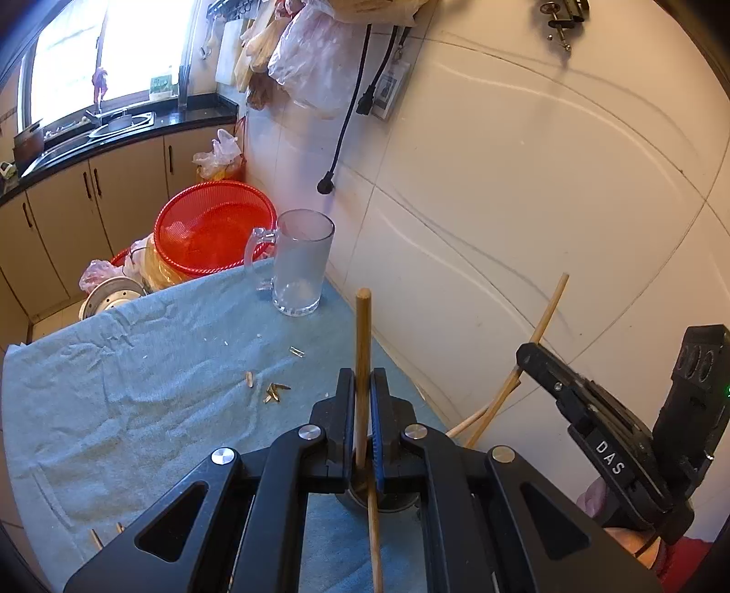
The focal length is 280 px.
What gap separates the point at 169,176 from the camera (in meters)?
0.949

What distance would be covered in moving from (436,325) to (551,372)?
358 mm

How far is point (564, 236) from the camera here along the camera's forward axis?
10.72 inches

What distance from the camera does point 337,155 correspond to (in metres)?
0.526

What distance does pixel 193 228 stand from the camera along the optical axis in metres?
0.714

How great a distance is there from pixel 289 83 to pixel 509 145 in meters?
0.398

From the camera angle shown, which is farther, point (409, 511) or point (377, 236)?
point (377, 236)

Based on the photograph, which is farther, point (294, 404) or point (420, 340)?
point (420, 340)

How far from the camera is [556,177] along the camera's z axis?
0.252 m

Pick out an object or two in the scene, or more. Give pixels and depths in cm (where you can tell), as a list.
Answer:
- blue cloth [114, 388]
- glass mug [301, 265]
- wooden chopstick [362, 337]
- red basket [213, 233]: 73.7 cm
- dark perforated utensil holder [387, 500]
- white tiled wall [525, 205]: 30.1 cm

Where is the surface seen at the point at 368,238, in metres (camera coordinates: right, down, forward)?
(0.012, -0.135, 0.567)

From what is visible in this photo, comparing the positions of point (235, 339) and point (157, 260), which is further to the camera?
point (157, 260)

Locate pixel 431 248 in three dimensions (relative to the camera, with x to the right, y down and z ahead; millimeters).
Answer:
(115, -91, 451)

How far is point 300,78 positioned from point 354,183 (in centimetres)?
25.2

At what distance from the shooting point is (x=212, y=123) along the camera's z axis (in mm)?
914

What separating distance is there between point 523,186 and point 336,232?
0.446 meters

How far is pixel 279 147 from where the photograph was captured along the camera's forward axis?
0.740m

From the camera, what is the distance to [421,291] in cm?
50.0
